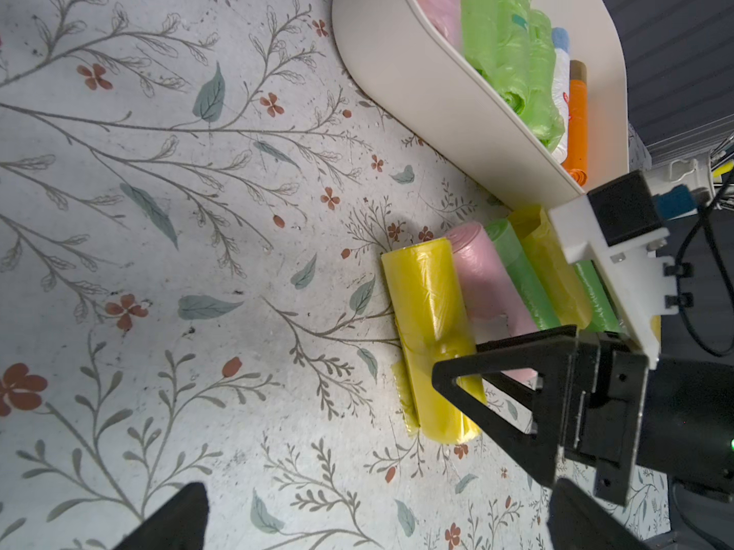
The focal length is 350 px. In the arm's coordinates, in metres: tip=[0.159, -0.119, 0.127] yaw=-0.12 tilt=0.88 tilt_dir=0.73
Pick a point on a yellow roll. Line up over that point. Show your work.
Yellow roll: at (433, 314)
Going straight down, the gripper lands at: (242, 431)
Offset right in the image: about 0.104 m
Offset up in the image: about 0.061 m
Image right, in the arm's axes = (cos(yaw), sin(yaw)) = (cos(-0.12), sin(-0.12)) = (0.993, -0.120)
Image up, in the arm's axes = (-sin(yaw), cos(yaw)) = (0.120, 0.993)
Move = offset right * image right + offset up * image up = 0.104 * (0.993, -0.120) + 0.061 * (0.120, 0.993) = (0.111, 0.048) m
New position = tip + move = (0.159, -0.119) + (0.111, 0.048) = (0.270, -0.071) m
Length of the move = sqrt(0.111^2 + 0.048^2) = 0.121 m
Lined up before moving (within 0.02 m)? 0.121 >= 0.02, so no
